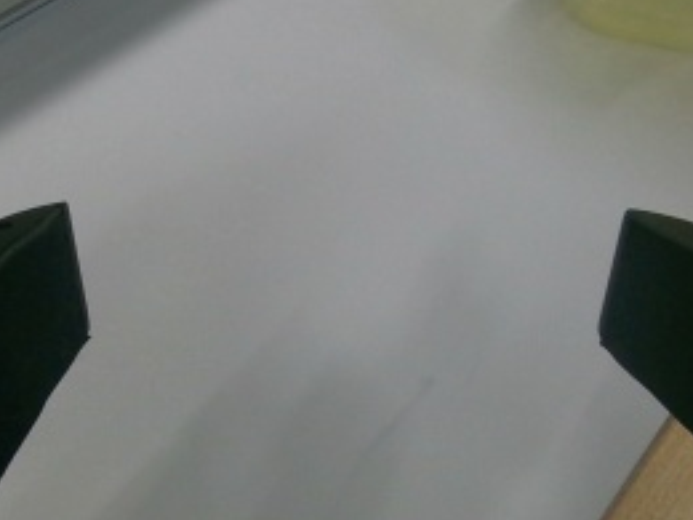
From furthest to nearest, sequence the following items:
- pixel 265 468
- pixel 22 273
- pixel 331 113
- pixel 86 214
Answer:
pixel 331 113 > pixel 86 214 > pixel 265 468 > pixel 22 273

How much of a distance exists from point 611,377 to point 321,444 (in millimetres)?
72

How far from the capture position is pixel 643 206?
0.173 m

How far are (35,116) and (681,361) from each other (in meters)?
0.186

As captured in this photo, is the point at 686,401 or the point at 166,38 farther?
the point at 166,38

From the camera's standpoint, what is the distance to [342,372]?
14.2 centimetres

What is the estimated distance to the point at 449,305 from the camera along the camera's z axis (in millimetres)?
153

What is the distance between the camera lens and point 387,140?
7.13 inches

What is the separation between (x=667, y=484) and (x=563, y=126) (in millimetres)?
105

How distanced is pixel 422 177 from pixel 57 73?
0.129 metres

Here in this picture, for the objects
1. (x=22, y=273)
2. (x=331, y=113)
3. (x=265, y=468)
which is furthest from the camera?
(x=331, y=113)

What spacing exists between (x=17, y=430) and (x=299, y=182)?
109mm

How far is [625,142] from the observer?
0.185 metres

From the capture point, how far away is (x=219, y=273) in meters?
0.154

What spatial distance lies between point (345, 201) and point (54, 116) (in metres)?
0.100

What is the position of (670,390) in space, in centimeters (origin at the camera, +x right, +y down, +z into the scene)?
(4.7, 1.9, 8.7)

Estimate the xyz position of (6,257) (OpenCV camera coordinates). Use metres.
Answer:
(-0.047, 0.000, 0.076)

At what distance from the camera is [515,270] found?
0.160 metres

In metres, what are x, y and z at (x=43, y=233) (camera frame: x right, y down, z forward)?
(-0.046, -0.004, 0.085)

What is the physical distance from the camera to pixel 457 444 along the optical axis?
135mm

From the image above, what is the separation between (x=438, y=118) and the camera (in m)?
0.186

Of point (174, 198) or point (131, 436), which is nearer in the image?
point (131, 436)

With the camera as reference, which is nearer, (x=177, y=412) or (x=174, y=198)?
(x=177, y=412)
